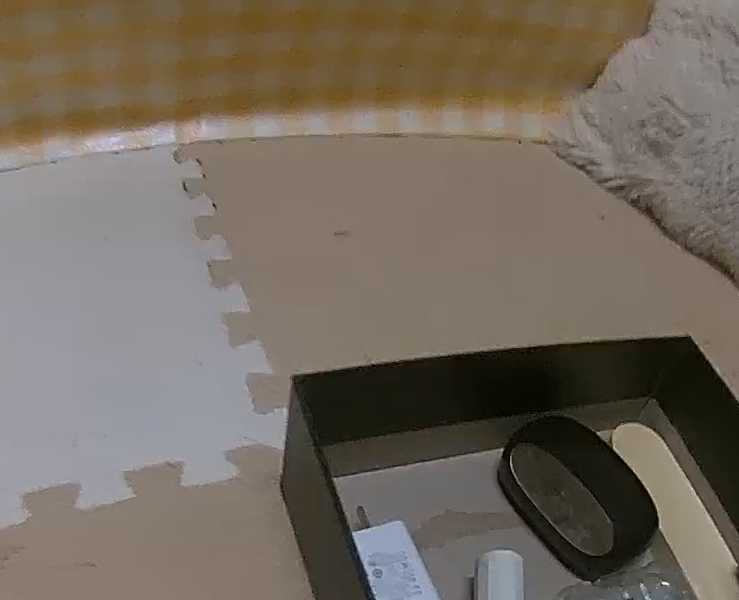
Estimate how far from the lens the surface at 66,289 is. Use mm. 368 mm
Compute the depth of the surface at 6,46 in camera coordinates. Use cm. 39.0 cm
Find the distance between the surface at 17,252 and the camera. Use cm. 38.8 cm
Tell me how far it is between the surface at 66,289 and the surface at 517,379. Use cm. 24.9 cm
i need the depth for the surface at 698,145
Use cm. 48.6 cm
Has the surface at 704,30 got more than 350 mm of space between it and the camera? yes
